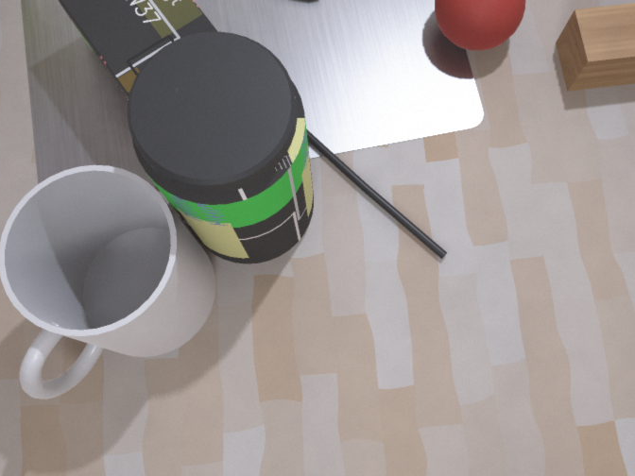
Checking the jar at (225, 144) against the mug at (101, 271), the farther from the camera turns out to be the mug.
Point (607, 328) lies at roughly 42.7 centimeters from the camera.
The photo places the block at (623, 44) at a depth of 43.4 centimeters.
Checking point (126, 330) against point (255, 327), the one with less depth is point (126, 330).
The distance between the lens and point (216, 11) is 49.5 centimeters.
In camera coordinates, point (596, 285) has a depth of 43.4 centimeters.
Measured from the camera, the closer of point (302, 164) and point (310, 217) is point (302, 164).
